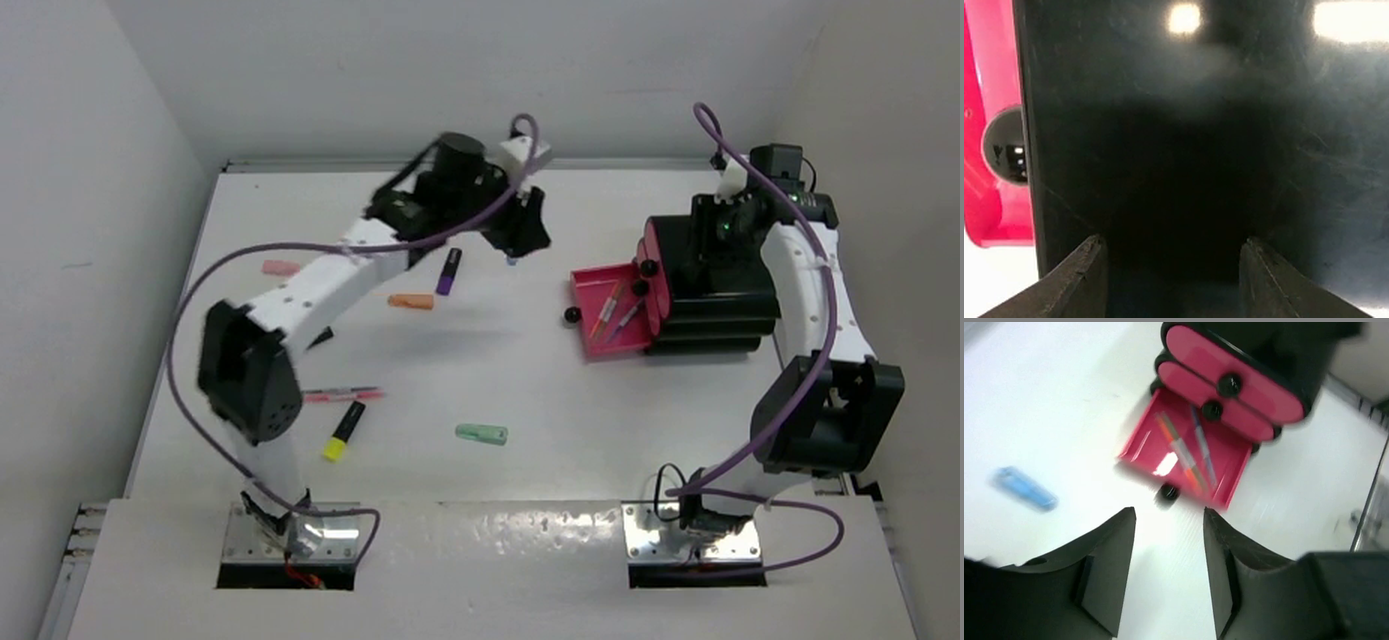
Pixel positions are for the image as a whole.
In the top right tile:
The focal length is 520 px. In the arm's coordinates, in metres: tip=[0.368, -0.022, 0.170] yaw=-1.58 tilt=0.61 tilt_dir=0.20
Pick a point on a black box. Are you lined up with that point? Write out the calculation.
Black box: at (1304, 141)
Going straight down, the gripper lands at: (1175, 242)
Offset right in the image: about 0.037 m
Offset up in the image: about 0.030 m
Image right, in the arm's axes = (cos(yaw), sin(yaw)) = (cos(-1.58), sin(-1.58)) = (-0.009, -1.000)
Image up, in the arm's axes = (-sin(yaw), cos(yaw)) = (1.000, -0.009)
Move = offset right * image right + offset up * image up = 0.037 * (-0.009, -1.000) + 0.030 * (1.000, -0.009) = (0.030, -0.037) m
Goal = tip + move = (0.368, -0.022) + (0.030, -0.037) = (0.398, -0.059) m
Length of the move = sqrt(0.030^2 + (-0.037)^2) = 0.048 m
Lined up (within 0.02 m)? 0.048 >= 0.02, so no
